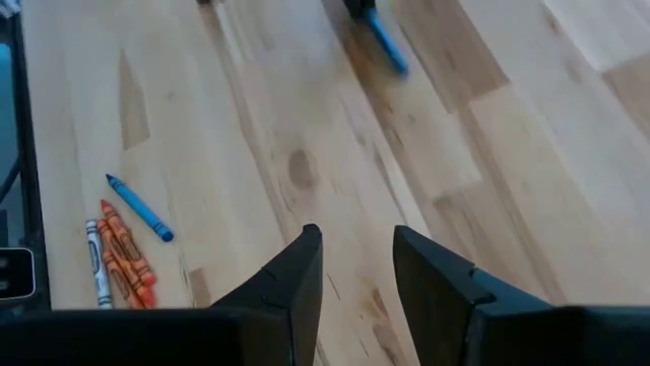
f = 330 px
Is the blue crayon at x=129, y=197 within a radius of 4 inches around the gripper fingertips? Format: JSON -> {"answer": false}
